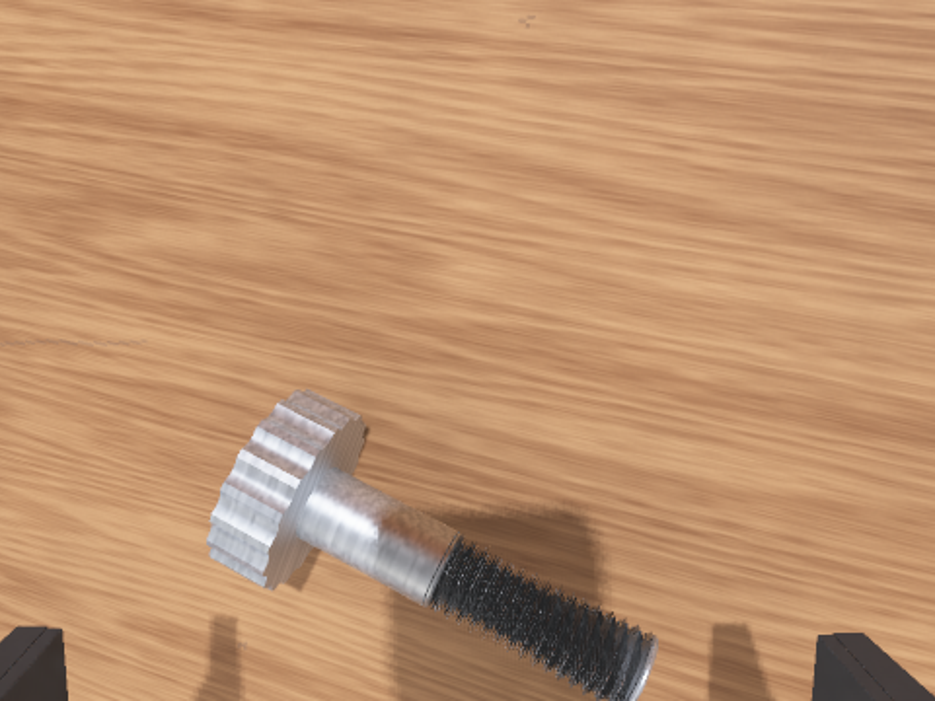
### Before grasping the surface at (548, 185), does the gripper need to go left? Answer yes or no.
no

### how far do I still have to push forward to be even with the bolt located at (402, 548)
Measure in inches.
1.8 in

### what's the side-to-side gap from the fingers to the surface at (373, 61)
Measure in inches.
left 0.5 in

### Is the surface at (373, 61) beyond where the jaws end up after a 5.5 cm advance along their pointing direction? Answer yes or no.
yes

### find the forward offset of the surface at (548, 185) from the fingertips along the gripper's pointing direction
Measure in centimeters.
6.3 cm

